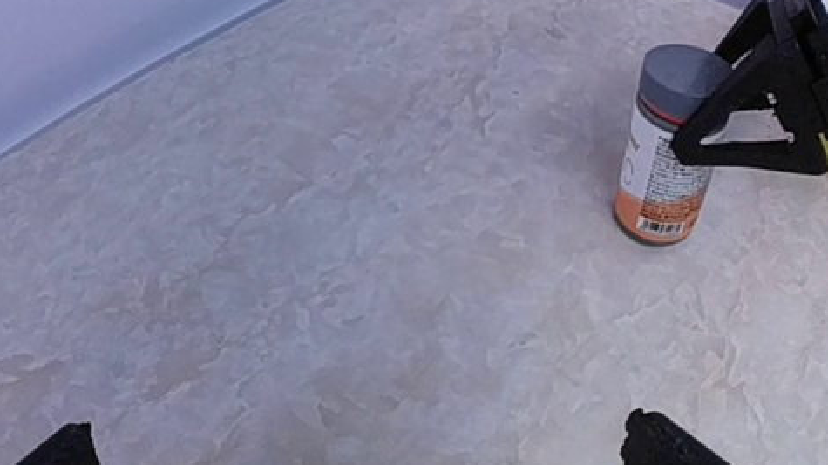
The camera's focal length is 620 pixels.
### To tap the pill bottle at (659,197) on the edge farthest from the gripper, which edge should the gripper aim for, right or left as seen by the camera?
right

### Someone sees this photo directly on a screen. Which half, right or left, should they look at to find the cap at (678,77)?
right

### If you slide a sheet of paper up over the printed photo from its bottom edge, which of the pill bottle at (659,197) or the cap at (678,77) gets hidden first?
the pill bottle

